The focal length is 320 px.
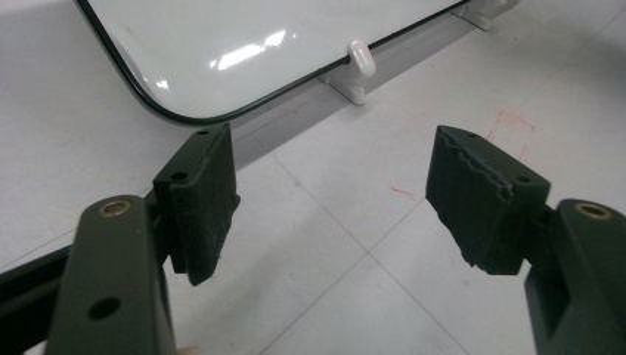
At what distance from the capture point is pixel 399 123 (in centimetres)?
20.6

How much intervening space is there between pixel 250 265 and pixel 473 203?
0.314ft

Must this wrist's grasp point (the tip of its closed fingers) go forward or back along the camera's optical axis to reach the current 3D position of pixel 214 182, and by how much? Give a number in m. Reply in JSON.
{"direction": "back", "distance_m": 0.017}

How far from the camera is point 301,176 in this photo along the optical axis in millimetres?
173

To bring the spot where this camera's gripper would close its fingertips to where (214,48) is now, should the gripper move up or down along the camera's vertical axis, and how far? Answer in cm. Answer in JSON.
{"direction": "up", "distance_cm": 5.5}

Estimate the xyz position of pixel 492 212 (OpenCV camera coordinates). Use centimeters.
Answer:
(4.5, 0.9, 8.0)

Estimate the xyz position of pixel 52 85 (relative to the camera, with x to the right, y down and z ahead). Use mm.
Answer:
(-154, -55, 187)

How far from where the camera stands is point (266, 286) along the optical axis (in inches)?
5.43

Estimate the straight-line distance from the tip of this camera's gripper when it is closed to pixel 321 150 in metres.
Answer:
0.078

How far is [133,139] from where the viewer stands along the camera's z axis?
0.173 meters

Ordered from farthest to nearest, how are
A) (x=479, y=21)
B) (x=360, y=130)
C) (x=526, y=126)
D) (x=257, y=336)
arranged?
(x=479, y=21), (x=526, y=126), (x=360, y=130), (x=257, y=336)

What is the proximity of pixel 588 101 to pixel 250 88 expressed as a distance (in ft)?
0.873

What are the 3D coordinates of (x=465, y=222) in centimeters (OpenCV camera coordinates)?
(4.3, 1.3, 9.0)

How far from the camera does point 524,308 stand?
5.78 inches

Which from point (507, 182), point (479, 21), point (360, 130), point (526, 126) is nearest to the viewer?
point (507, 182)

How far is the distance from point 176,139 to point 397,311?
5.59 inches

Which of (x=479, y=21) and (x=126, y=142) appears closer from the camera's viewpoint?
(x=126, y=142)

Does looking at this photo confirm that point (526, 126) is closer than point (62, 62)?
No

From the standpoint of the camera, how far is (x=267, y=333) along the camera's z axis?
5.01 inches

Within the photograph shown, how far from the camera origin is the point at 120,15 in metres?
0.127

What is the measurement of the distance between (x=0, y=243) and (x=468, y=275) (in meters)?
0.207

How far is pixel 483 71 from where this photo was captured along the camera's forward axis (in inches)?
9.93

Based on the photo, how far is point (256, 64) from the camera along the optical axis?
15.6 cm

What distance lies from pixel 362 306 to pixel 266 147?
0.097 metres

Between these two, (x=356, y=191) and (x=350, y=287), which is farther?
(x=356, y=191)

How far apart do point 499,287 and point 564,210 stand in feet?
0.321

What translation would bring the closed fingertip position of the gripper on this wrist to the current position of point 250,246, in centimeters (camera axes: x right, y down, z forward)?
(-3.4, 3.6, 4.0)
